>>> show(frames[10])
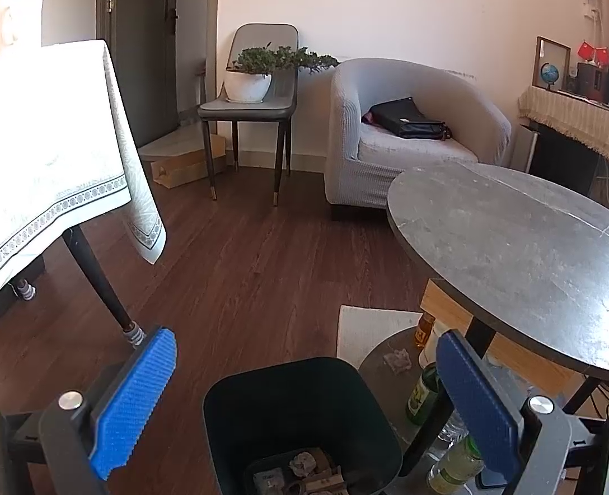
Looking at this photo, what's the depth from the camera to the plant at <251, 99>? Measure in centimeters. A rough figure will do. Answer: 144 cm
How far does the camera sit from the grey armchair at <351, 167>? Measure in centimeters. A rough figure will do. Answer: 123 cm
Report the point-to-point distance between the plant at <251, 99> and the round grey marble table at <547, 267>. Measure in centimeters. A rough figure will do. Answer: 143 cm
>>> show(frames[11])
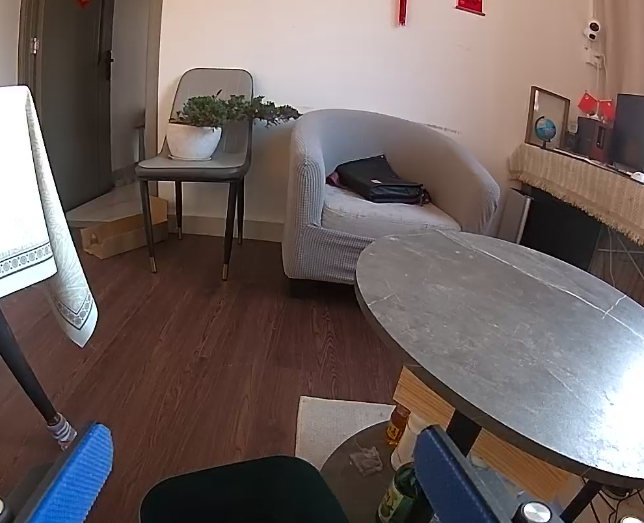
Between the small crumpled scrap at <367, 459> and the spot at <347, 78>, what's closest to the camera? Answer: the small crumpled scrap at <367, 459>
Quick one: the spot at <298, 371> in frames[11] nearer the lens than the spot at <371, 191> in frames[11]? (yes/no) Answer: yes
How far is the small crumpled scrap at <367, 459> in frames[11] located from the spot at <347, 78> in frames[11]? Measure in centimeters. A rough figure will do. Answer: 156 cm
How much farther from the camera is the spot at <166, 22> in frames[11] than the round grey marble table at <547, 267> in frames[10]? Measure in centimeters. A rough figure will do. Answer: 126 cm
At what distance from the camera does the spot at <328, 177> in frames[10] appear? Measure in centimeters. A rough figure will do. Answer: 131 cm
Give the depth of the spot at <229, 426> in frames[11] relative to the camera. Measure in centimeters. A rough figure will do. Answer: 83 cm
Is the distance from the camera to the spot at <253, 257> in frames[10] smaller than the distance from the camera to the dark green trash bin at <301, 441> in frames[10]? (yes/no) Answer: no
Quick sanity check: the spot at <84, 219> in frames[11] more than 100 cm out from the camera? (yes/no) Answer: yes
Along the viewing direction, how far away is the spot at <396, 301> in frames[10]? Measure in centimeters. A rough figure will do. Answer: 102 cm
